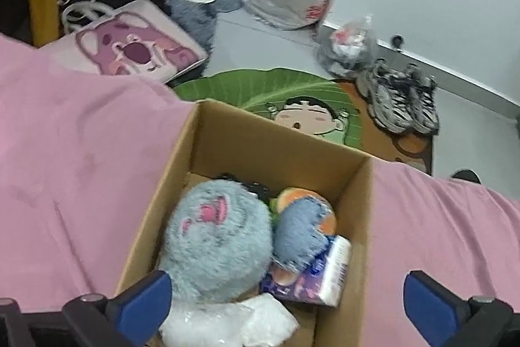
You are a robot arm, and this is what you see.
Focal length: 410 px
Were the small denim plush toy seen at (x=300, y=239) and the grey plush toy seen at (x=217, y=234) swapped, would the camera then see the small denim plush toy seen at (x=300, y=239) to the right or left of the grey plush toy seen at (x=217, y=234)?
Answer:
left
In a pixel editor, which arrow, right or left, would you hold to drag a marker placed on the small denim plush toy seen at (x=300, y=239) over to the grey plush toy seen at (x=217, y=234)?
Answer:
left
